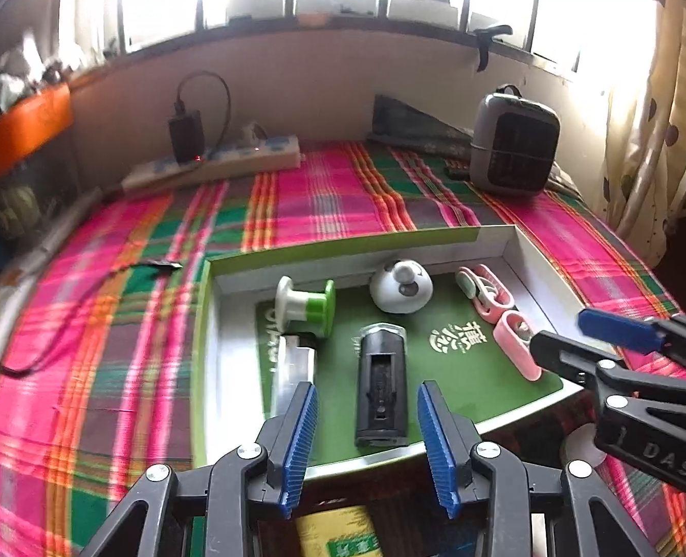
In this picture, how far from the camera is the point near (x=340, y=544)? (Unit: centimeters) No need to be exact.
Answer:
approx. 8 centimetres
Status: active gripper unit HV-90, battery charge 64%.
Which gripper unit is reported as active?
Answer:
The active gripper unit is HV-90.
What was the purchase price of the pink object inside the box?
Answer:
The photo cannot tell that.
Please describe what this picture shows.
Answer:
A shallow open box holding several small objects rests on a brightly coloured plaid cloth, with dark gripper fingers with blue pads in the foreground and a window behind.
